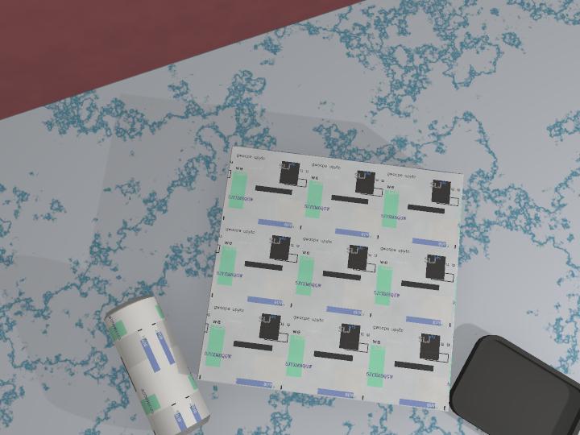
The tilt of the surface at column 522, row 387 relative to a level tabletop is 0 deg.
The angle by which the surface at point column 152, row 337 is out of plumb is 62 deg.
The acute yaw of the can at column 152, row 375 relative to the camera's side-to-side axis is 63 deg.
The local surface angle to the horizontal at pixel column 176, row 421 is 2 deg.
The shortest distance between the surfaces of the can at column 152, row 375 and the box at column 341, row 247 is 0.6 centimetres.
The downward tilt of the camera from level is 78 deg.
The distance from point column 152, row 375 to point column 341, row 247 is 21.2 centimetres.
